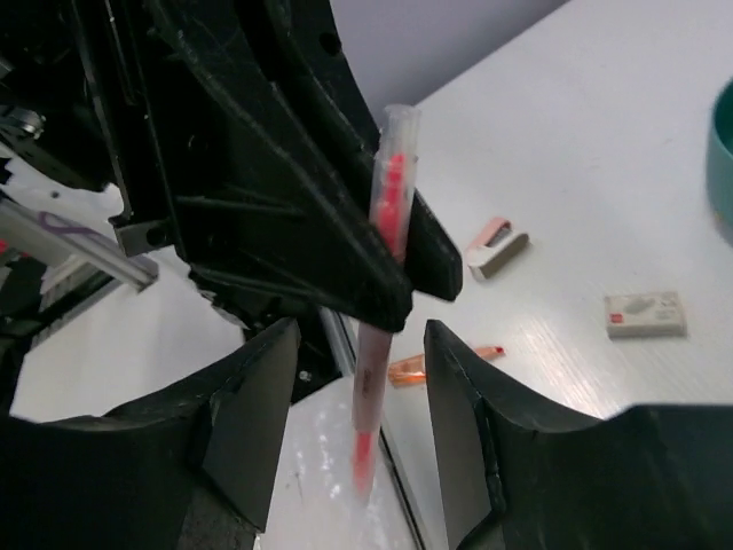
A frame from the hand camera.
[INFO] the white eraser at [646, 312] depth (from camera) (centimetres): 35
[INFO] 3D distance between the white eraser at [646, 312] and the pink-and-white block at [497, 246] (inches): 6
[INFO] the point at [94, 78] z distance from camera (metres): 0.13
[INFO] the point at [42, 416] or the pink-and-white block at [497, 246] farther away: point at [42, 416]
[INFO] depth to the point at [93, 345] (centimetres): 74
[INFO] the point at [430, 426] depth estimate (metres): 0.41
